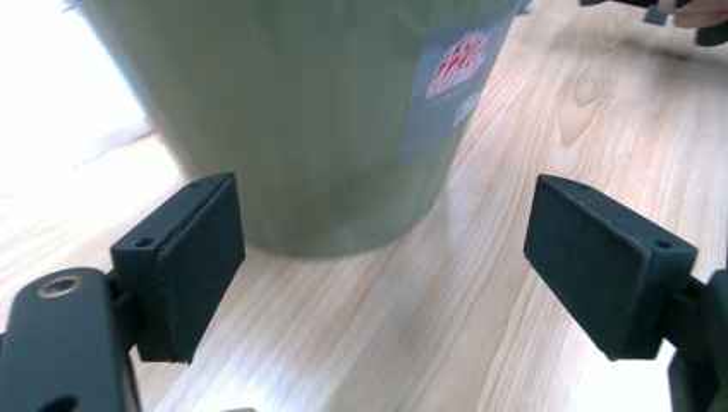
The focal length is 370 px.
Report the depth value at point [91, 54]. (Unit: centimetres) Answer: 33.8 cm from the camera.
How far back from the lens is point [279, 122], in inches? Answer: Approximately 5.0 in.
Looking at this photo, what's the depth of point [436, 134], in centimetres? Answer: Approximately 16.1 cm.
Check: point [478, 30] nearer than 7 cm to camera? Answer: no
